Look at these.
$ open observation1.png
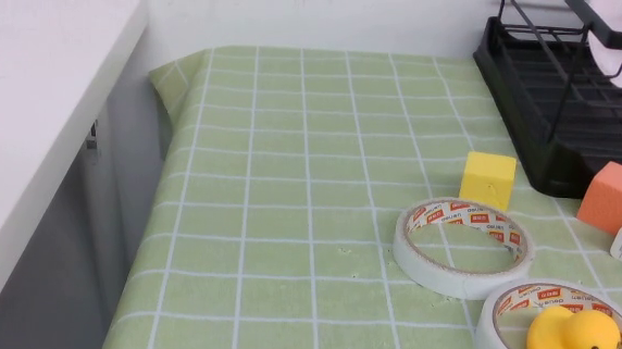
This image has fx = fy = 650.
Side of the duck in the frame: right.
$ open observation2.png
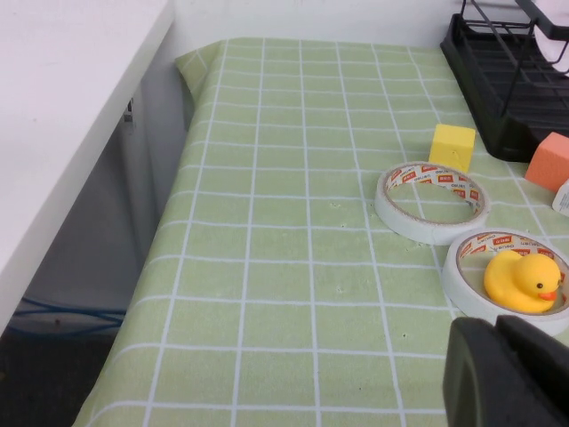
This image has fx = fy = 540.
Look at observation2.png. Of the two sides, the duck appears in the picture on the right.
